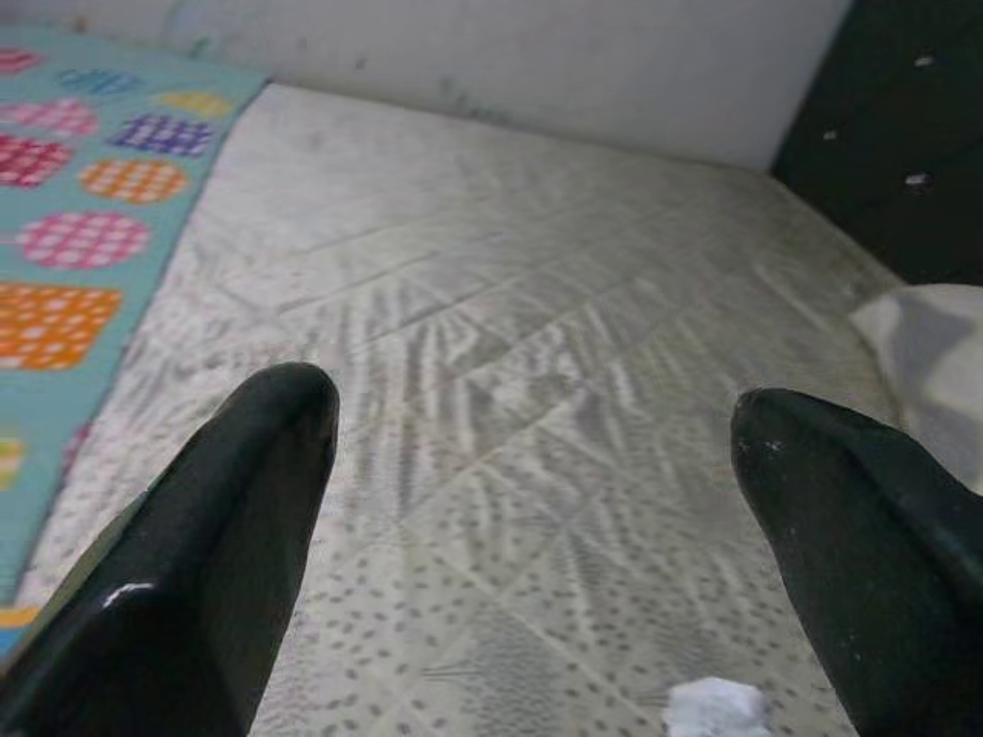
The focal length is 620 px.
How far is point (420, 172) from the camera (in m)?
1.062
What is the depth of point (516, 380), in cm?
67.4
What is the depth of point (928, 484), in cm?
6.8
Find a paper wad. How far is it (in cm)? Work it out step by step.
Location: (714, 708)
Edge pixels: (665, 707), (765, 707)
Size in the image = 765 - 665 = 100 px
Real size ~ 6.8 cm
Distance = focal length * real size / size in the image = 620 * 6.8 / 100 = 42.2 cm
